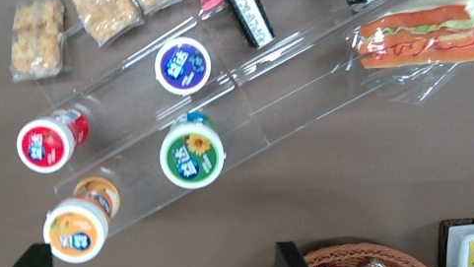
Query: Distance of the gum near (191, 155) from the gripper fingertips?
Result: Estimated at 0.168 m.
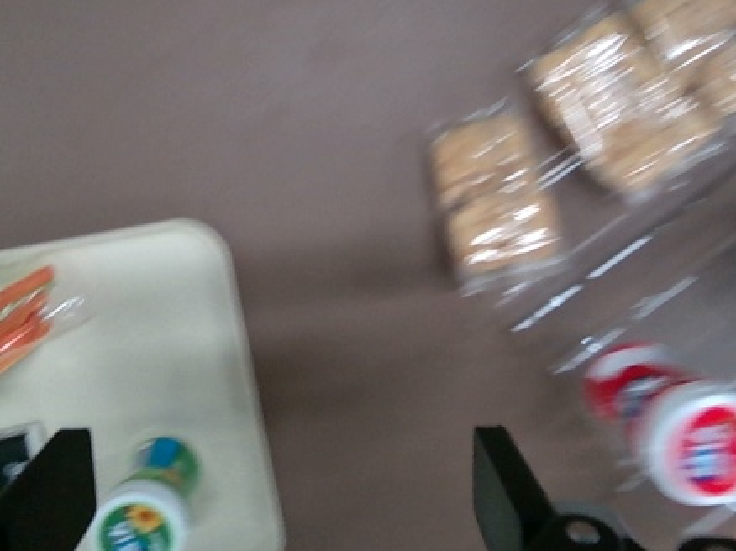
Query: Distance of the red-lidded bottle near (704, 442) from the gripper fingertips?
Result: Estimated at 0.235 m.
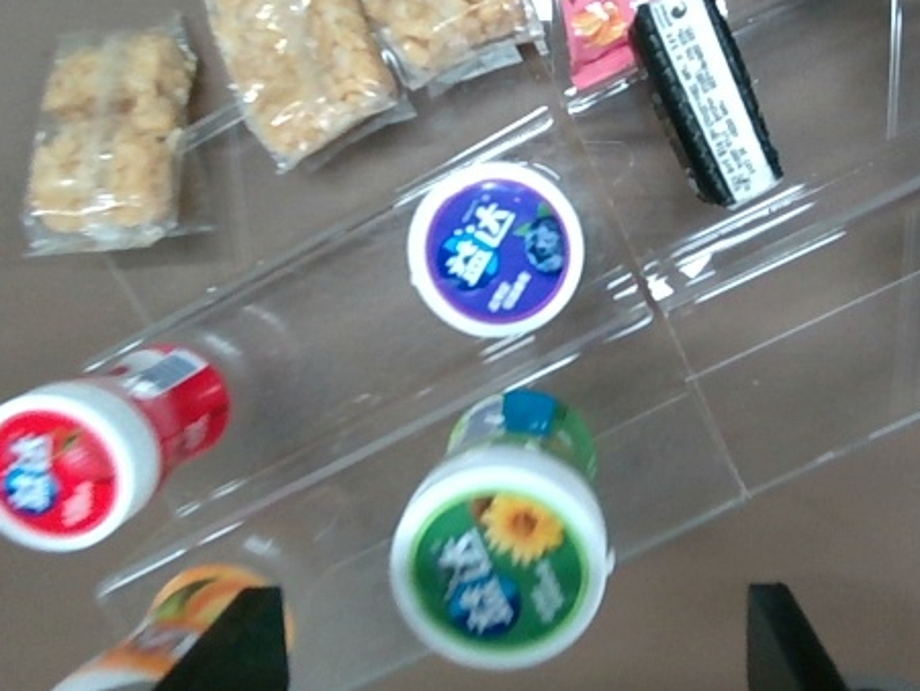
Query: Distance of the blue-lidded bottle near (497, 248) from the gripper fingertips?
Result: Estimated at 0.118 m.
